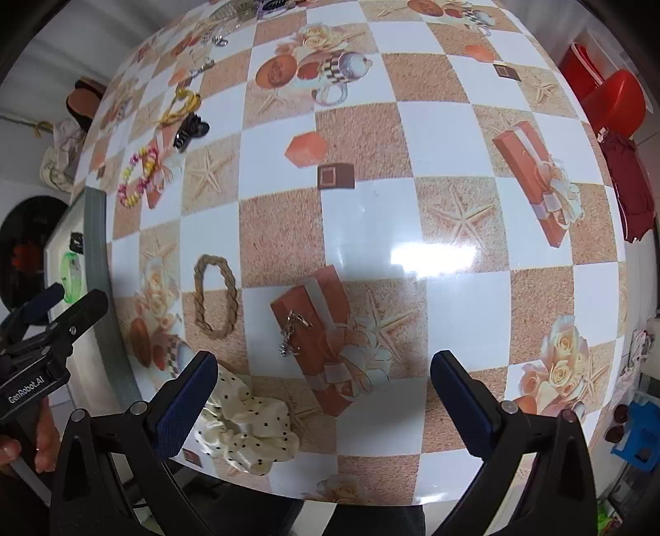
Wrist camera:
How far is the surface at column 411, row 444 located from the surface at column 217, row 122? 31.2 cm
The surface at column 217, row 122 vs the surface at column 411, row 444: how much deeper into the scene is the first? 3.6 cm
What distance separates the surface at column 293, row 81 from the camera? 16.9 cm
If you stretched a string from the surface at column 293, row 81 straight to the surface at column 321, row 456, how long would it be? 31.1 cm
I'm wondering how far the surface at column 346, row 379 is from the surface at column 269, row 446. 7.0 cm
